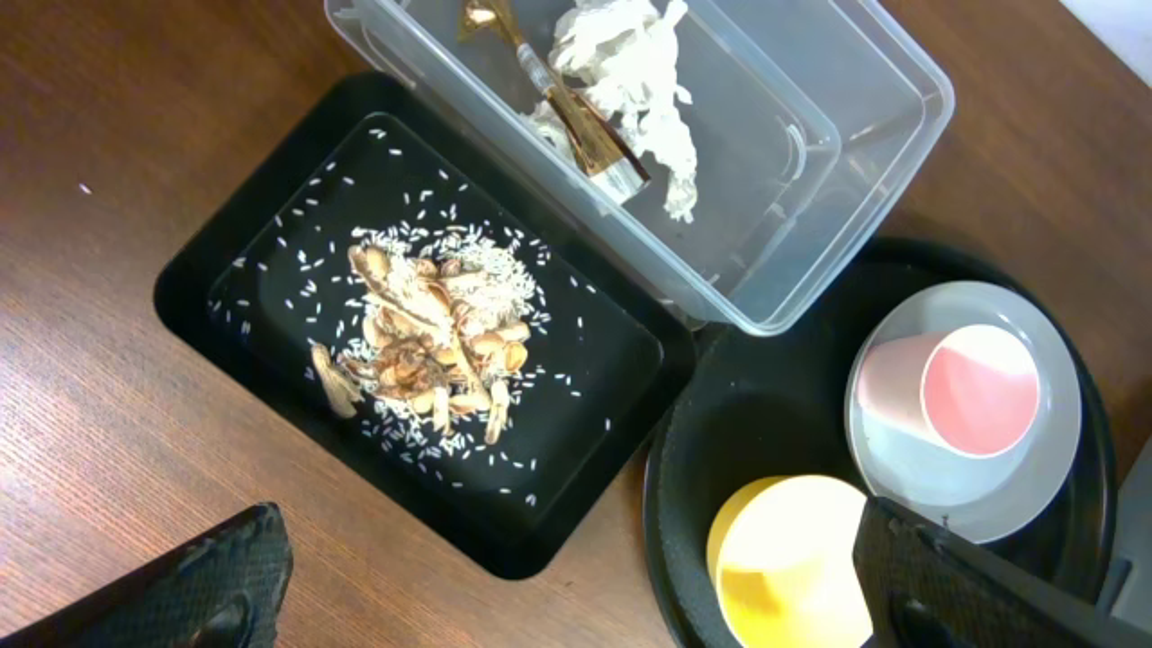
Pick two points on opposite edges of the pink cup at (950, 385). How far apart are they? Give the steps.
True size ≈ 7.2 cm
Opposite edges: (927, 442), (974, 327)
Apparent size = √((974 − 927)² + (442 − 327)²) = 124 px
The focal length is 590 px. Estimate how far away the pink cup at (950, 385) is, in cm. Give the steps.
Distance from the camera = focal length × true size / apparent size = 590 × 7.2 / 124 = 34.3 cm
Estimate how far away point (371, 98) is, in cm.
35.9
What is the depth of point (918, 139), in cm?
32.3
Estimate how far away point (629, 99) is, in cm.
36.3
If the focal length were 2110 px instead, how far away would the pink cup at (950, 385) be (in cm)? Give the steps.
Distance from the camera = focal length × true size / apparent size = 2110 × 7.2 / 124 = 122.5 cm
